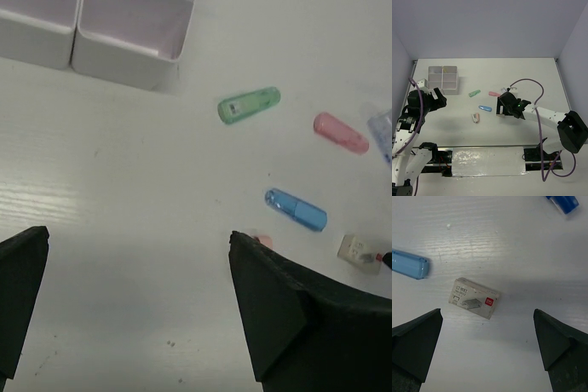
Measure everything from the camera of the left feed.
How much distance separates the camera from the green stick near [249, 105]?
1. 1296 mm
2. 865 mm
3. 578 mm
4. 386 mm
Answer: 4
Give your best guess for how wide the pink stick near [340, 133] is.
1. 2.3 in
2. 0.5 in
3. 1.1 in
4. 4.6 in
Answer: 3
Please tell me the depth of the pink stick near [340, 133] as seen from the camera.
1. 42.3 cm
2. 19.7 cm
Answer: 1
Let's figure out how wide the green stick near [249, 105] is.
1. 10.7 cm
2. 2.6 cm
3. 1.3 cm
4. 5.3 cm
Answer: 2
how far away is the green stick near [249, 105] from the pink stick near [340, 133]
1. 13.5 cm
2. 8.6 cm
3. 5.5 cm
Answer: 1
